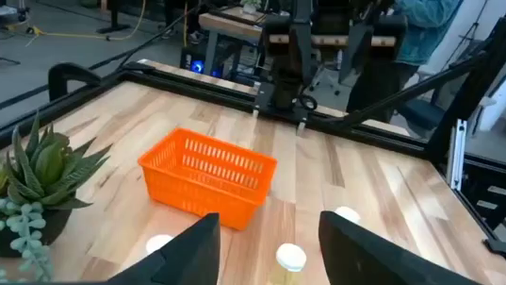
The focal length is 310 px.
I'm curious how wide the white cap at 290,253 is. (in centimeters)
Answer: I'd say 2.6 cm.
